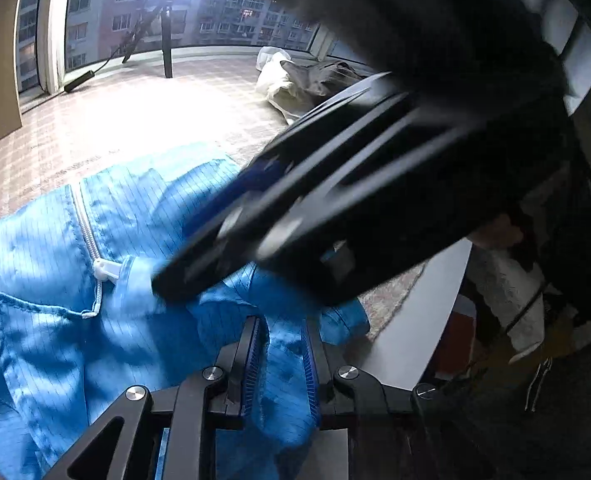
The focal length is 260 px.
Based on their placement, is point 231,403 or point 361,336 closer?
point 231,403

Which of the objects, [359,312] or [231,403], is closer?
[231,403]

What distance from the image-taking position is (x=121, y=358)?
0.114 meters

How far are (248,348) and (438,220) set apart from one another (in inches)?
3.16

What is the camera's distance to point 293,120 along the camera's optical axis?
0.376 metres

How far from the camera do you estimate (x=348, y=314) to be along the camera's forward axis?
183mm

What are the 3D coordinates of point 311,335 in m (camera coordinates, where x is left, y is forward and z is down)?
(-0.007, 0.101, 0.039)

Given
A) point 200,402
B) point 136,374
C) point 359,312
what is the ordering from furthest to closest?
point 359,312 > point 136,374 > point 200,402

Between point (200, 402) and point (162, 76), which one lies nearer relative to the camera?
point (200, 402)

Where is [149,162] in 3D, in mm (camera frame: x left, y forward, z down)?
(119, 181, -66)

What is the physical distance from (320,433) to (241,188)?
0.573 feet

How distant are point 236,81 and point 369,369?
1.735 ft

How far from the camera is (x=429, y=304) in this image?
262 mm

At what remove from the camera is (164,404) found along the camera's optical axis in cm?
5.9

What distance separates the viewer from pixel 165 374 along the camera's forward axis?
0.118 metres

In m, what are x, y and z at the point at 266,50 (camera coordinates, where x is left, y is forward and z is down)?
(0.065, 0.508, -0.474)

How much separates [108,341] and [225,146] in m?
0.256

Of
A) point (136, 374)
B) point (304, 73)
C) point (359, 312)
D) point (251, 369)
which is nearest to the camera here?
point (251, 369)

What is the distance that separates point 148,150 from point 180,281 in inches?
10.22

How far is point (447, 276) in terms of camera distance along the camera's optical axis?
11.97 inches

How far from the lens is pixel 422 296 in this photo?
0.869 feet

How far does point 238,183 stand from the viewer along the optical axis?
110mm
